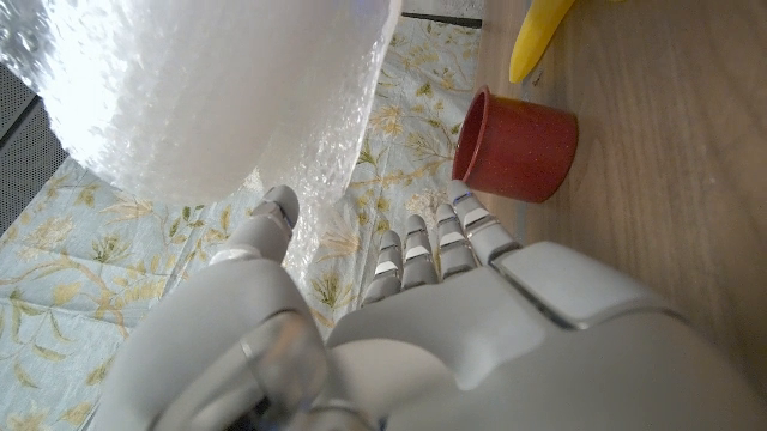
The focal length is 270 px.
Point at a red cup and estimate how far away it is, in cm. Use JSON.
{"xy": [518, 147], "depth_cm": 21.6}
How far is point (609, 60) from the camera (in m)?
0.199
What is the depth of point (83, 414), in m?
0.397
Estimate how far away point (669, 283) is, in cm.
12.6
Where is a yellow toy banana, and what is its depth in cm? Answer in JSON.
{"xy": [539, 37], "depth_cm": 29.8}
